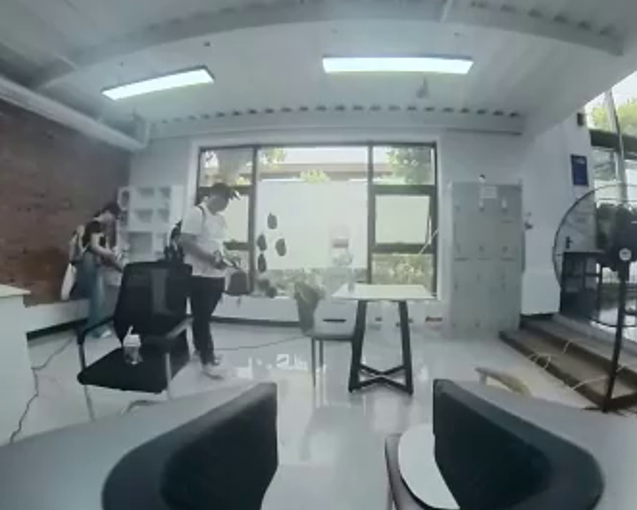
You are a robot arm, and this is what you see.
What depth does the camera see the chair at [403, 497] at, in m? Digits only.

0.71

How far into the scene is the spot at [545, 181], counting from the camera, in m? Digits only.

3.75

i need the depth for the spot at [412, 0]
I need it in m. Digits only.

1.80

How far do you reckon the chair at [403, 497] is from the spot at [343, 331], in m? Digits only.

1.77

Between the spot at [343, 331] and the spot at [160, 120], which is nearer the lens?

spot at [343, 331]

